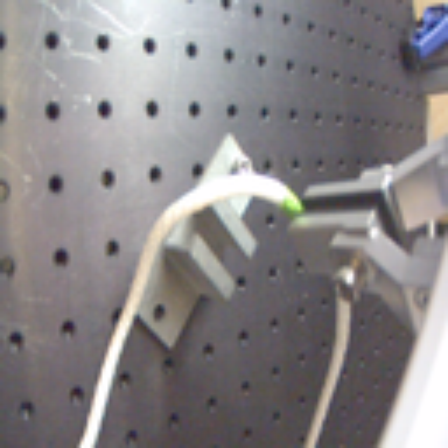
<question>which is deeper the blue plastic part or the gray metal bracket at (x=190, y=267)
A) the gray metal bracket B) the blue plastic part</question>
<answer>B)</answer>
